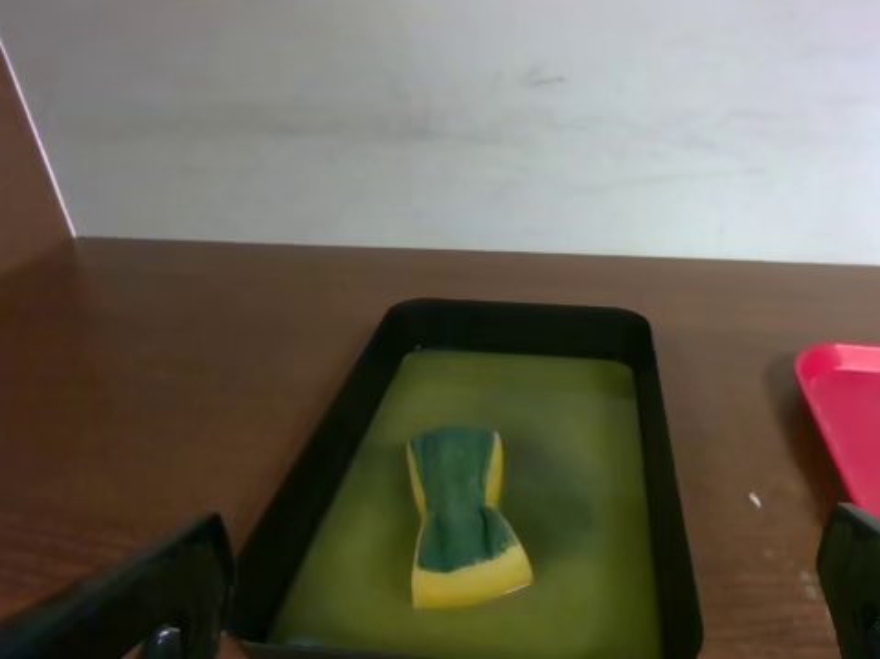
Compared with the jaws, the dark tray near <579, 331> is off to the right.
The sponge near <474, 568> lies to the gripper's left.
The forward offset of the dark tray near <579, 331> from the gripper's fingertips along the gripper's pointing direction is 32.6 cm.
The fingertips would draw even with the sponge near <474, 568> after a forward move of 11.7 cm.
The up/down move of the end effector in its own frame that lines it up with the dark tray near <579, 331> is 12.3 cm down.
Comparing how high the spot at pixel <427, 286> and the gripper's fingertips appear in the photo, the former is higher.
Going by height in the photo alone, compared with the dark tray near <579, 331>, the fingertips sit lower.
